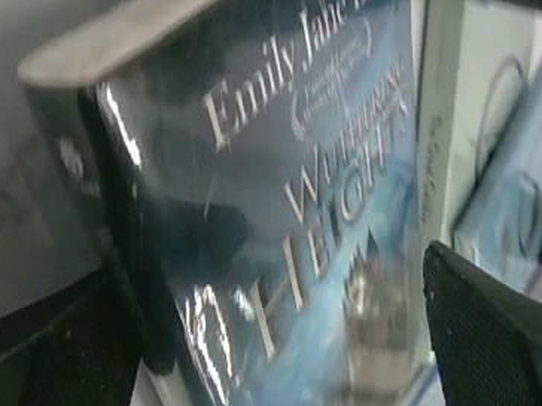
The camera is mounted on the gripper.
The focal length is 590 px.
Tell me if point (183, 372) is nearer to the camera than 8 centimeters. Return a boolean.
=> false
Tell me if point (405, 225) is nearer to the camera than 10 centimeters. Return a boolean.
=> false
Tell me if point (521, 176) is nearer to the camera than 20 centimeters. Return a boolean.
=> false
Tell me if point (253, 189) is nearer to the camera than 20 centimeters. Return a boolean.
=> true
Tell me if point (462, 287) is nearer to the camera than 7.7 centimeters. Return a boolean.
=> false
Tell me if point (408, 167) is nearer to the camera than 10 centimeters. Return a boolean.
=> false
